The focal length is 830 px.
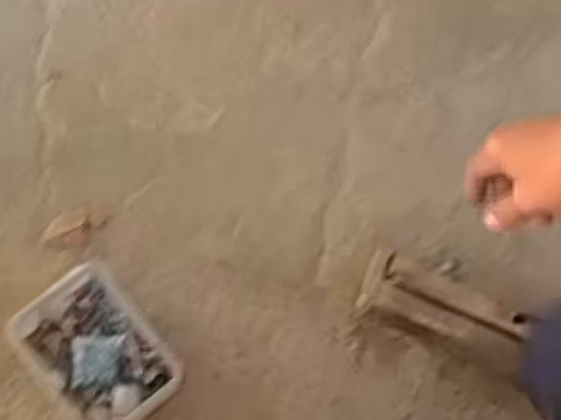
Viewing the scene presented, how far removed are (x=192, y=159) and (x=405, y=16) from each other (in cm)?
44.8

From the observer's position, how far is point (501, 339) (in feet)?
3.746

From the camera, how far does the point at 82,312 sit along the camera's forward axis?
3.836 ft

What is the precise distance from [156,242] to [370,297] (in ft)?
1.088

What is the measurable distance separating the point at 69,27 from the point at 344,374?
2.339 feet

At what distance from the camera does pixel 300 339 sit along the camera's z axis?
4.070 ft

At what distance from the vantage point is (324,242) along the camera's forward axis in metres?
1.310

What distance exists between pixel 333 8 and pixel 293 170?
30.6 cm

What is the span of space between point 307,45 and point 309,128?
0.149 meters

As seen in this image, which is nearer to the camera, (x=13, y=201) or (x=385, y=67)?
(x=13, y=201)

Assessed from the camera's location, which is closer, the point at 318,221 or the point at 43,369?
the point at 43,369

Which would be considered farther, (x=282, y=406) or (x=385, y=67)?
(x=385, y=67)

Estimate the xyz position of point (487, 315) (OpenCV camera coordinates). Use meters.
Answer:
(0.268, 0.137, 1.152)

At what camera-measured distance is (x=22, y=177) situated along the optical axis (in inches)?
49.64

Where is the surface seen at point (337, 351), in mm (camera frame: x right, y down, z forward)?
(80, 205, 1242)

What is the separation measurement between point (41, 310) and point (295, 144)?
485 mm

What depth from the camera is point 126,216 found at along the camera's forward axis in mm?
1276

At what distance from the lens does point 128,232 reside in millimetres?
1266

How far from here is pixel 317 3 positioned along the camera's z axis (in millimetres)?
1442

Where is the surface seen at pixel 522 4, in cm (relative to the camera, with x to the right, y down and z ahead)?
(40.8, -35.2, 147.6)

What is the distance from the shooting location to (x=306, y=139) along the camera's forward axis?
1.365m
